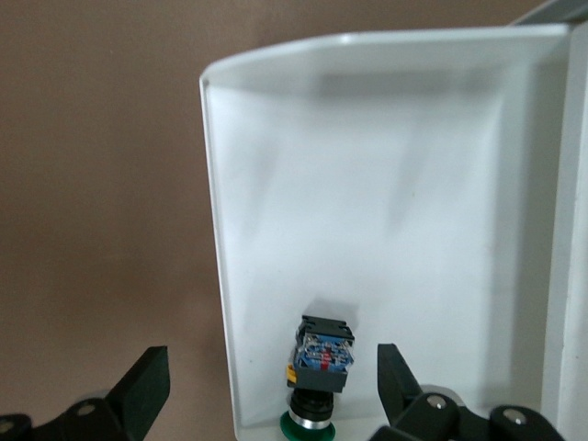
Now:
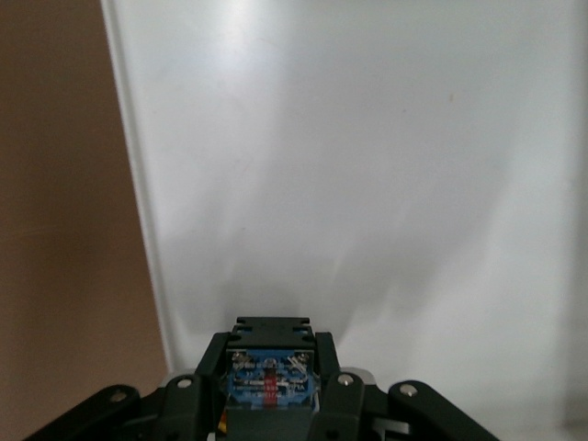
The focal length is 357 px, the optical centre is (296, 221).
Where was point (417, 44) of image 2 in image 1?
[392, 162]
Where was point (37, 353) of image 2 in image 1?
[113, 347]
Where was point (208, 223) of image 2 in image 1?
[256, 268]
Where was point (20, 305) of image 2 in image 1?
[104, 311]
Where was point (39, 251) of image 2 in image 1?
[121, 273]
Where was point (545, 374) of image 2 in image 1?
[471, 371]
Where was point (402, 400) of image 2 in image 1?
on the gripper
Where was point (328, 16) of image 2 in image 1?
[338, 145]
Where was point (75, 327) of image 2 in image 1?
[143, 329]
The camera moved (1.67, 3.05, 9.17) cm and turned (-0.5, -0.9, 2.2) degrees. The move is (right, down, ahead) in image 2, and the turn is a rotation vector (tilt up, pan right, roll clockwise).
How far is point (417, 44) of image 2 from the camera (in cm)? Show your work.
In image 1: (392, 162)
Lens distortion: small
Without the rotation = (392, 162) rotated by (0.5, 0.9, -2.2) degrees = (396, 155)
Parallax in y = 155 − 44 = 111 px
Pixels from centre = 155 − 221 = -66 px
Depth = (focal length × move down − pixels from centre × move ahead) / parallax = (357 × 3.05 − (-66) × 9.17) / 111 = (1088.85 − (-605.22)) / 111 = 1694.07 / 111 = 15.3 cm
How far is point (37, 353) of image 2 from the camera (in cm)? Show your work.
In image 1: (113, 347)
Lens distortion: small
Without the rotation = (113, 347) rotated by (0.5, 0.9, -2.2) degrees = (125, 349)
Parallax in x = 125 − 37 = 88 px
Pixels from centre = 125 − 296 = -171 px
Depth = (focal length × move right − pixels from centre × move ahead) / parallax = (357 × 1.67 − (-171) × 9.17) / 88 = (596.19 − (-1568.07)) / 88 = 2164.26 / 88 = 24.6 cm
